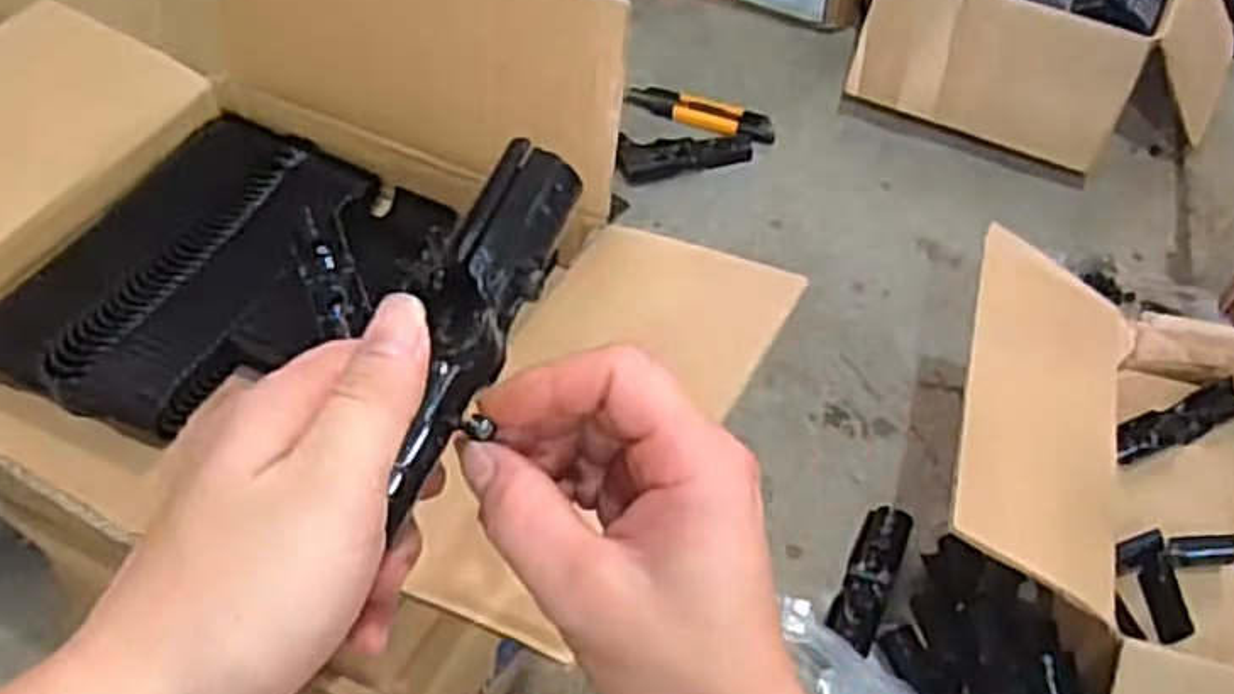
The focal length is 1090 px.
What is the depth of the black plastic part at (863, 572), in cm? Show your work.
Endpoints: (899, 508), (846, 643)
Actual size ~ 10.8 cm
Size in pixels = sqrt((899 - 846)**2 + (643 - 508)**2) = 145 px
Depth = focal length * actual size / size in pixels = 1090 * 10.8 / 145 = 81.2 cm
